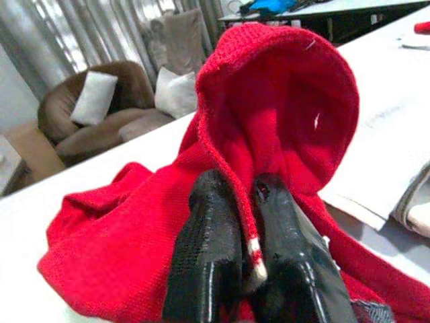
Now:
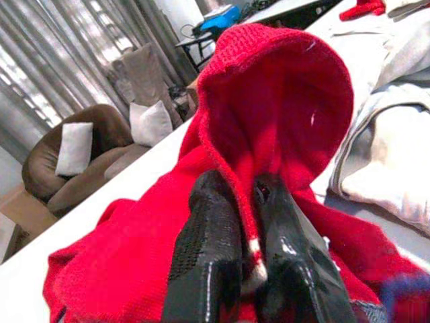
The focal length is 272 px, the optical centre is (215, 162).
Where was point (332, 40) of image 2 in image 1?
[398, 52]
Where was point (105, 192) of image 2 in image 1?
[124, 151]
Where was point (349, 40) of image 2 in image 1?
[417, 56]
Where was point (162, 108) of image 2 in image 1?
[193, 80]
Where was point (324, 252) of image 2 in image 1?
on the gripper
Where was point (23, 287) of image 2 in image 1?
[26, 227]
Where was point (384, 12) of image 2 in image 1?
out of view
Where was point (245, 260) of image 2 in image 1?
on the gripper
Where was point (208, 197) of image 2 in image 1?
on the gripper
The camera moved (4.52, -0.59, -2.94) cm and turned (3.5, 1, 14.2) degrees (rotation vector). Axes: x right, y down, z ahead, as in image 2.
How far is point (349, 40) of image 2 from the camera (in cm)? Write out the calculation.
Match in image 1: (417, 56)
Lens distortion: too large to triangulate
Depth by eye ≈ 56.3 cm
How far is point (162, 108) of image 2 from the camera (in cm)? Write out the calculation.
Match in image 1: (193, 80)
Lens distortion: small
With the camera's turn undone = (193, 80) rotated by (-3.5, -1, -14.2) degrees = (171, 106)
Disparity in x = 171 - 162 = 9 px, too small to triangulate
Depth by eye ≈ 118.3 cm
